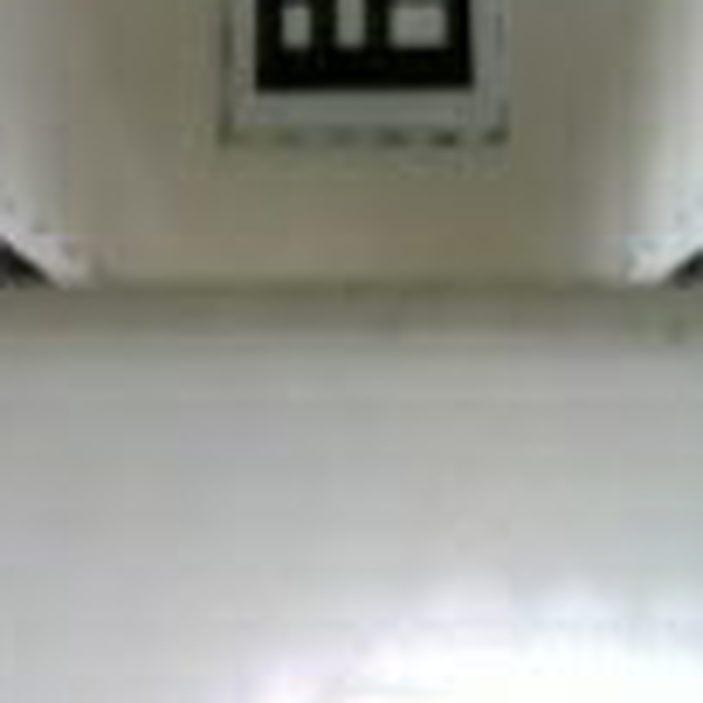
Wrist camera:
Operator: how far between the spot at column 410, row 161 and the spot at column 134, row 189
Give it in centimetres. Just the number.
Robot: 2.3
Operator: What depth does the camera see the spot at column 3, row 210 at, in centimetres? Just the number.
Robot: 9.2
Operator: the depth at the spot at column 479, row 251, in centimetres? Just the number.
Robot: 9.2
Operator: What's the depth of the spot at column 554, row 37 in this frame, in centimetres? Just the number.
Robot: 9.2
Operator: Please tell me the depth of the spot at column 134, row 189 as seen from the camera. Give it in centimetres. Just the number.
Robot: 9.1
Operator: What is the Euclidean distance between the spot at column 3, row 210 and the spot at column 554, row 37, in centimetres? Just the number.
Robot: 4.8
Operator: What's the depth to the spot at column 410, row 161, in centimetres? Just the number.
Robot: 9.1
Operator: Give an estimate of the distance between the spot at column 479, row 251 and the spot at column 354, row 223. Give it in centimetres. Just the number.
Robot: 1.1
